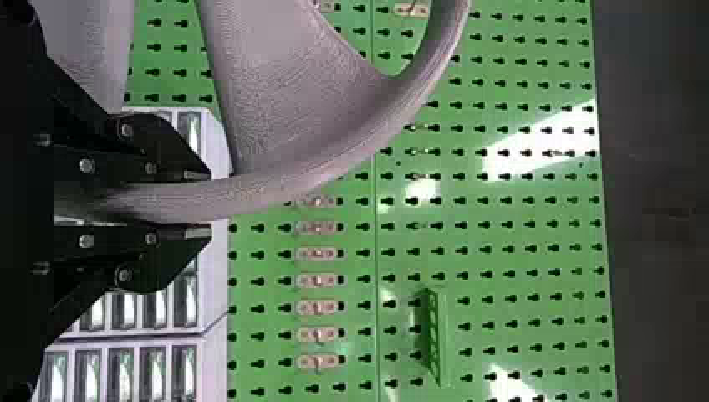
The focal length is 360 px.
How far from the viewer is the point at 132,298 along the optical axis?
0.500 metres

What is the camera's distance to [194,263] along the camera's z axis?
508 millimetres

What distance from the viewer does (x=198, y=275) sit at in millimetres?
510

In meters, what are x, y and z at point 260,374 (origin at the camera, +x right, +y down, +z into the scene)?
(-0.175, 0.309, 0.653)

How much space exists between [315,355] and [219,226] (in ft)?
0.954

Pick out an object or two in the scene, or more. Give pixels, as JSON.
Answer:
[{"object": "wheel", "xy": [276, 76]}]

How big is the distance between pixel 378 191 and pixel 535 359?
1.497 ft

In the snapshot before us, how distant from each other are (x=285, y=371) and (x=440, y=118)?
0.570 metres

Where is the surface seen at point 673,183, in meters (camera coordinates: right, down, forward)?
(0.754, -0.050, 0.850)

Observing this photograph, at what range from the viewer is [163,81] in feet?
2.220

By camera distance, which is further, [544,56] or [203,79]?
[544,56]

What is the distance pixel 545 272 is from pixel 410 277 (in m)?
0.280

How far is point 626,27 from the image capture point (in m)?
0.868

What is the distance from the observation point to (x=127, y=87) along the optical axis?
2.197ft

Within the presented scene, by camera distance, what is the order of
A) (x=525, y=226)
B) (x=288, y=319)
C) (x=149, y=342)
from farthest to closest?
(x=525, y=226) → (x=288, y=319) → (x=149, y=342)

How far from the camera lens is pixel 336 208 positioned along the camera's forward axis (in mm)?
693

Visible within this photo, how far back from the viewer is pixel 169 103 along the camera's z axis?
0.674 meters

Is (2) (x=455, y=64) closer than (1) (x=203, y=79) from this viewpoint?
No
